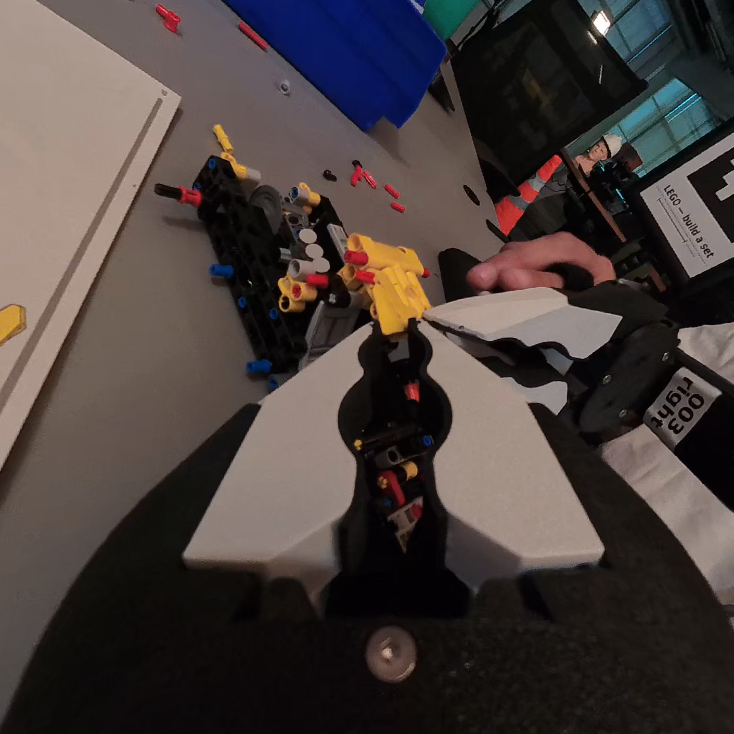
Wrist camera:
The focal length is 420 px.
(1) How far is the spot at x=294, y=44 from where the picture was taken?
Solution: Its depth is about 35.1 centimeters.
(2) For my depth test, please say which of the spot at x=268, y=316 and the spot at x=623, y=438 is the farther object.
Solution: It would be the spot at x=623, y=438.
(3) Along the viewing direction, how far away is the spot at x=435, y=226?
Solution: Roughly 41.6 centimeters.
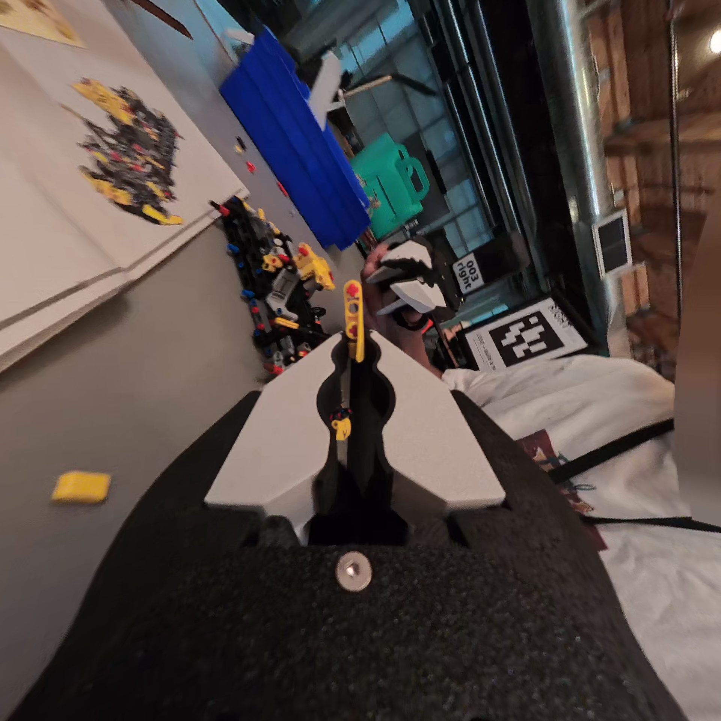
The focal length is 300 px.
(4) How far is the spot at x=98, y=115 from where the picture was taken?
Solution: Its depth is about 20.4 centimeters.
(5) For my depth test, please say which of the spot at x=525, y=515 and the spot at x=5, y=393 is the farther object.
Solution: It would be the spot at x=5, y=393.
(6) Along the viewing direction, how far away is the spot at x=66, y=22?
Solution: Roughly 21.6 centimeters.
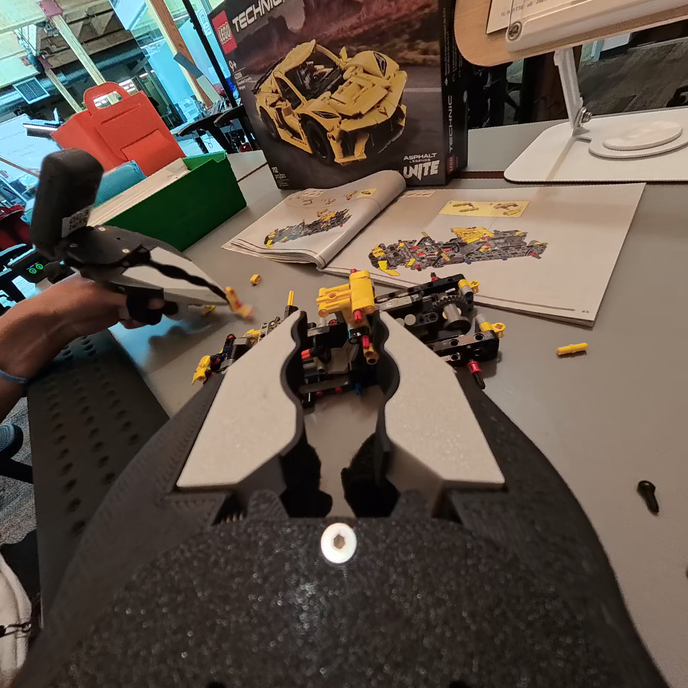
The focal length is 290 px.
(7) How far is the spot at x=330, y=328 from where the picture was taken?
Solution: Its depth is about 21.7 centimeters.
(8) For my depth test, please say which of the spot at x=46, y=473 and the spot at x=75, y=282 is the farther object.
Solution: It would be the spot at x=75, y=282.
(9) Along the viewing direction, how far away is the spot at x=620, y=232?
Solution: Roughly 24.1 centimeters.
